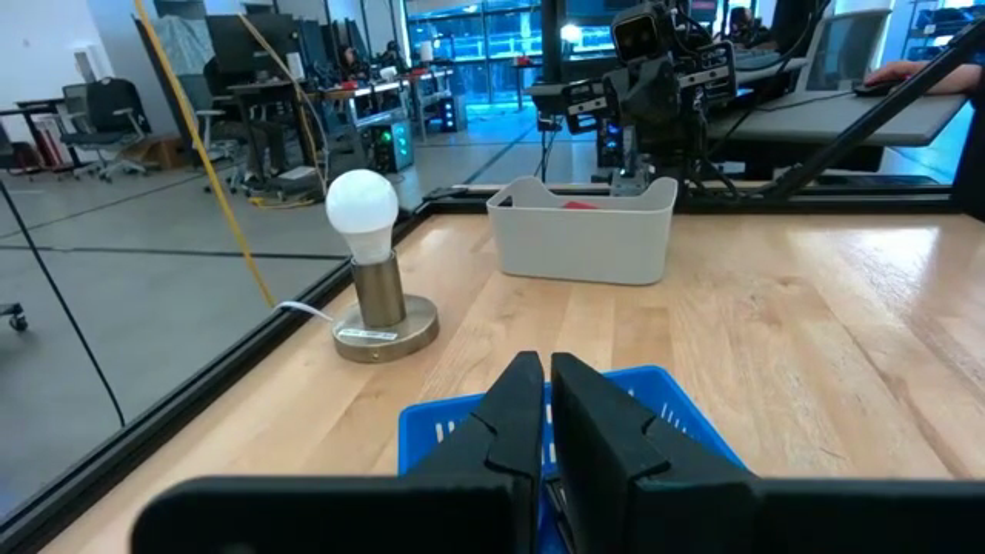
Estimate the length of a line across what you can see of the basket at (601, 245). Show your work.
Physical size ≈ 18.1 cm
Opposite edges: (492, 229), (668, 231)
Apparent size = sqrt((668 - 492)^2 + (231 - 229)^2) = 176 px
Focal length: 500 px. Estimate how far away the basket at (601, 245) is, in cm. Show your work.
Distance from the camera = focal length * physical size / apparent size = 500 * 18.1 / 176 = 51.4 cm
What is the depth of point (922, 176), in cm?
73.4
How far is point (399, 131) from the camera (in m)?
4.85
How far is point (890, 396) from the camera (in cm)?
33.8
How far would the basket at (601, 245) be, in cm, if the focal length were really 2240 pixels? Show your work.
Distance from the camera = focal length * physical size / apparent size = 2240 * 18.1 / 176 = 230.4 cm
